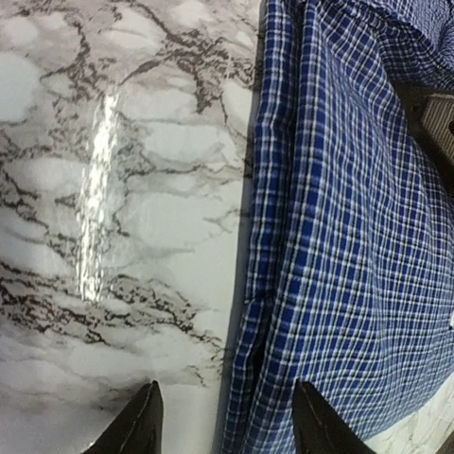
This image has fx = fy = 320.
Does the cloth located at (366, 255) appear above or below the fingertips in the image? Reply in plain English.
The cloth located at (366, 255) appears above the fingertips in the image.
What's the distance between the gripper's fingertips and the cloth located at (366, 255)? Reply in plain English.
The cloth located at (366, 255) is located 0.075m from the end effector's fingertips.
